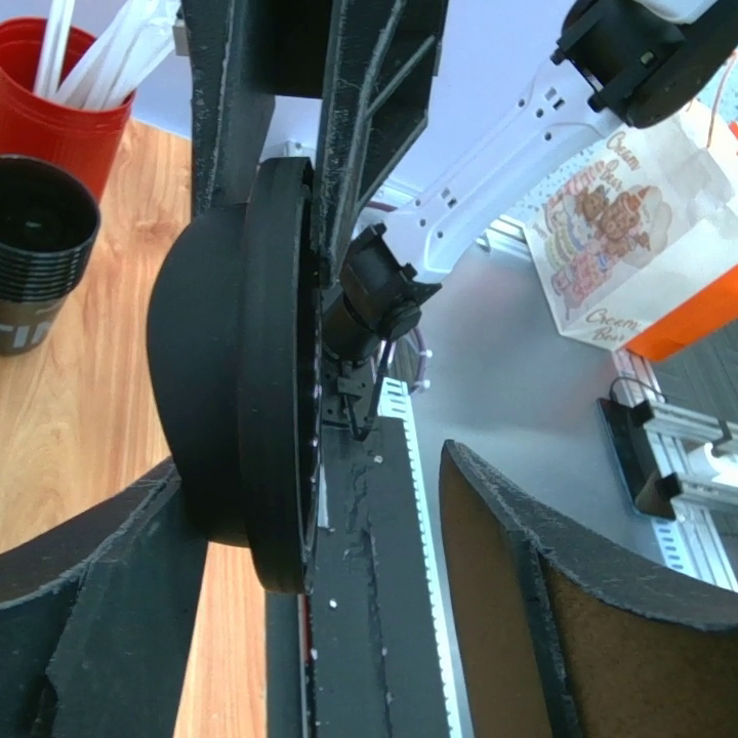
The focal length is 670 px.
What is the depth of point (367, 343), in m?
0.646
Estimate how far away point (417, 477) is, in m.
0.649
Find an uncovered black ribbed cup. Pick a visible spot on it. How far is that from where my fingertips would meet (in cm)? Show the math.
Where the fingertips would meet: pixel (325, 460), depth ≈ 14.9 cm
Uncovered black ribbed cup: pixel (26, 216), depth ≈ 46.8 cm
Ahead = object depth − fingertip depth = 46.8 − 14.9 = 31.9 cm
Right of the fingertips ≈ -21.3 cm
Down from the fingertips ≈ -13.1 cm
Total distance = √(ahead² + right² + down²) = √(31.9² + (-21.3)² + (-13.1)²) = 40.5 cm
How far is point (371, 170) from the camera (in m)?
0.182
